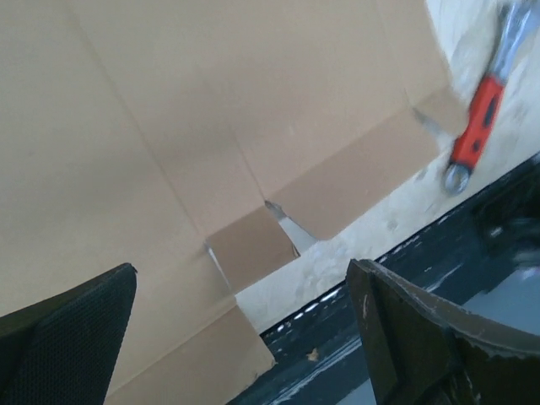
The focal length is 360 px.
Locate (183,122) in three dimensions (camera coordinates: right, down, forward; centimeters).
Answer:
(-6.4, -5.9, 26.7)

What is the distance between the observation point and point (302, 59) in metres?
0.299

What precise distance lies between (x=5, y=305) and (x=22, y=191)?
0.077m

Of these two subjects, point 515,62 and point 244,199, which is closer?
point 244,199

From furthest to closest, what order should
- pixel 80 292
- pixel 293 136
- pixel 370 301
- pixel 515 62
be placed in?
pixel 515 62 > pixel 293 136 > pixel 370 301 > pixel 80 292

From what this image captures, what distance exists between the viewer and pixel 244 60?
0.279 metres

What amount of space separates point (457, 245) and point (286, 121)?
24.9cm

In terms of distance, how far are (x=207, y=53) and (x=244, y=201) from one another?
115 millimetres

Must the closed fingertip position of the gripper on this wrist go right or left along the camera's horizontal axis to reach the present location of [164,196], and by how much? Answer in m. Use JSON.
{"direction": "left", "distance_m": 0.070}

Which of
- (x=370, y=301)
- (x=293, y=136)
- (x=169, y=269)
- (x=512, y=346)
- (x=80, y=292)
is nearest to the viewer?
(x=512, y=346)

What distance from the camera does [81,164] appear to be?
243mm

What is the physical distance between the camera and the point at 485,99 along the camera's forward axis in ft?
1.238

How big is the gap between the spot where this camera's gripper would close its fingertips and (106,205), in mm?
151

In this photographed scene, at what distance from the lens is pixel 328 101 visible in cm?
31.4

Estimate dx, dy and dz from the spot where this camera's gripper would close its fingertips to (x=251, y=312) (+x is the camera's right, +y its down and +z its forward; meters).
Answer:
(-0.007, 0.070, 0.164)

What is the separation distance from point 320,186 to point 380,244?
3.72 inches

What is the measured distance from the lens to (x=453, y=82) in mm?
371

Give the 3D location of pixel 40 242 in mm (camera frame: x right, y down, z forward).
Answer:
(-154, 27, 239)

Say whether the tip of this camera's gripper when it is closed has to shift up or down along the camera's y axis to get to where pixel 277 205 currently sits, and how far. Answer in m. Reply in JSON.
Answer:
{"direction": "up", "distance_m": 0.023}

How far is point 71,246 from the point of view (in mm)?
248

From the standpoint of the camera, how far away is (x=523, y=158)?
0.434m

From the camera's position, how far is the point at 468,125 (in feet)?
1.251

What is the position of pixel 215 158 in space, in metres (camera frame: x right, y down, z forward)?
(-0.042, -0.034, 0.280)

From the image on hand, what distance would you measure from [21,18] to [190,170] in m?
0.139

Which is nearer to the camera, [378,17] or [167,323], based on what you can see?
[167,323]

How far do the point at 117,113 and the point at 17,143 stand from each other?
2.52 inches

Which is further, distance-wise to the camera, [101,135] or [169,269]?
[169,269]
